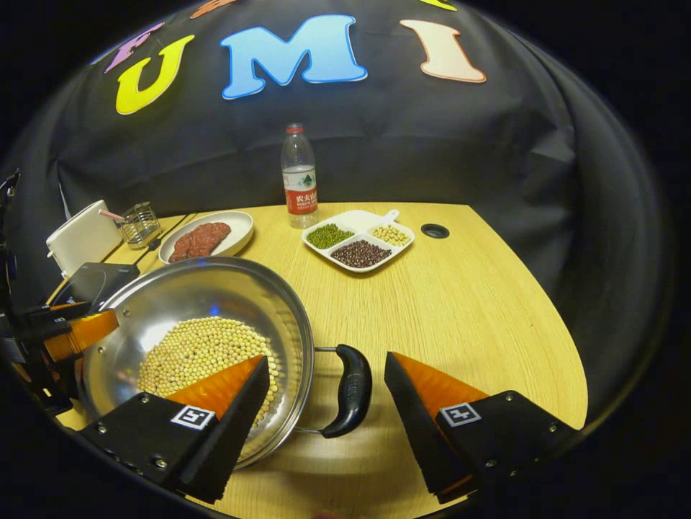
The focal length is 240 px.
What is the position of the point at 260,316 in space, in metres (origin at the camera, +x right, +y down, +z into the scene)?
(-0.089, 0.068, 0.225)

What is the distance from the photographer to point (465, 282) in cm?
29.0

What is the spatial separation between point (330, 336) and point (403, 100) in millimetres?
522

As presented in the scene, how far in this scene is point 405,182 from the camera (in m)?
0.50

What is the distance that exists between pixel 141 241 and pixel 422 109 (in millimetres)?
735

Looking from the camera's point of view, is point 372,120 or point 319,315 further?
point 372,120

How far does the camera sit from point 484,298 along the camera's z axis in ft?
0.86

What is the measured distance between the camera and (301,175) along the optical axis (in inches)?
14.55

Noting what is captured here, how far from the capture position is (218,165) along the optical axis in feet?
1.54

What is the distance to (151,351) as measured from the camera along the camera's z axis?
18.6 centimetres

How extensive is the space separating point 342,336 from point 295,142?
1.150 feet

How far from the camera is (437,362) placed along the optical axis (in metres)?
0.20

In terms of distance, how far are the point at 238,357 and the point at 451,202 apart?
22.16 inches

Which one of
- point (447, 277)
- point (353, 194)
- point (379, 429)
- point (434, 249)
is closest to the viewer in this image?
point (379, 429)

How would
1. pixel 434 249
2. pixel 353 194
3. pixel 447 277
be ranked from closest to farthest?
pixel 447 277, pixel 434 249, pixel 353 194

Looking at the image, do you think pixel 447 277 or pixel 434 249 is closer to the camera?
pixel 447 277

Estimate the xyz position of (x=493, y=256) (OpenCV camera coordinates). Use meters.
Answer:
(0.255, -0.008, 0.336)

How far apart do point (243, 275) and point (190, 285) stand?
8.8 cm

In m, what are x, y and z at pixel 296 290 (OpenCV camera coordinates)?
(-0.065, 0.046, 0.297)

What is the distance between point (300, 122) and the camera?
415 millimetres

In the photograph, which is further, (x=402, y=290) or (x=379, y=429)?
(x=402, y=290)

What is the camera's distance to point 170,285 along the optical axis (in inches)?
8.94

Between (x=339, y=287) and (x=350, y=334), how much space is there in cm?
8.1
